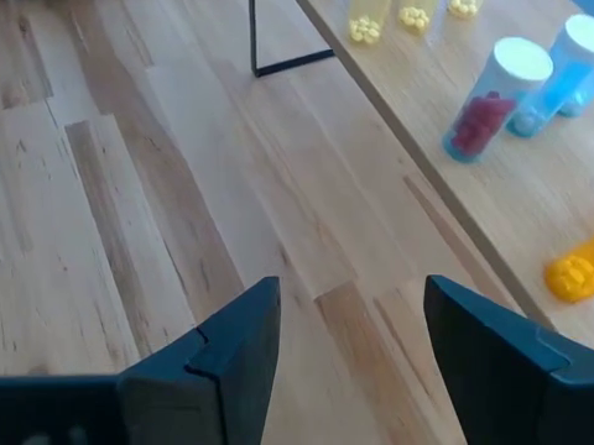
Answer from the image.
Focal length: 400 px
Question: Depth estimate for the point at (340, 188), please.
Answer: 37.3 cm

Question: Depth estimate for the point at (571, 184), please.
Answer: 21.1 cm

Question: Depth estimate for the point at (515, 158), please.
Answer: 21.6 cm

Question: Depth estimate for the point at (135, 141), please.
Answer: 38.1 cm

Question: Depth estimate for the point at (339, 141), please.
Answer: 39.9 cm

Question: Depth estimate for the point at (253, 156), please.
Answer: 38.3 cm

Question: Range to the point at (206, 257)?
Answer: 33.3 cm

Question: How far is the point at (340, 188) located from the point at (339, 141)?
Answer: 5.6 cm

